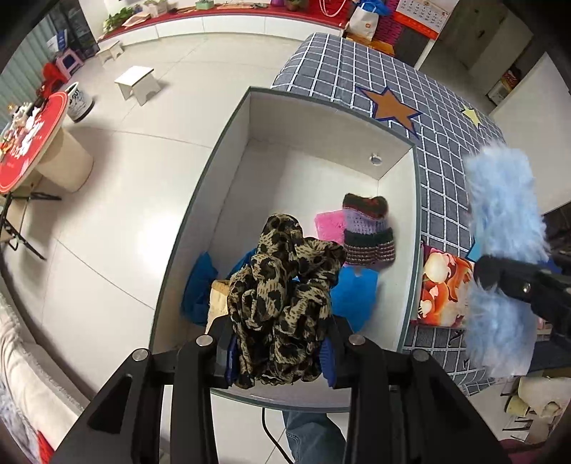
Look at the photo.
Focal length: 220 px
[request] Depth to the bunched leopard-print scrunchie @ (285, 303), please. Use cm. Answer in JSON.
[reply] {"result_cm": 8.4}
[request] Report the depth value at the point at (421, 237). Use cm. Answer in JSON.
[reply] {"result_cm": 28.0}
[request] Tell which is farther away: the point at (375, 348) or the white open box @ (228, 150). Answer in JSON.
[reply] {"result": "white open box @ (228, 150)"}
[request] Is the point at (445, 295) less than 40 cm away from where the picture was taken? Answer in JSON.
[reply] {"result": true}
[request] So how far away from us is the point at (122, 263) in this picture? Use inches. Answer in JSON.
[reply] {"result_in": 30.0}
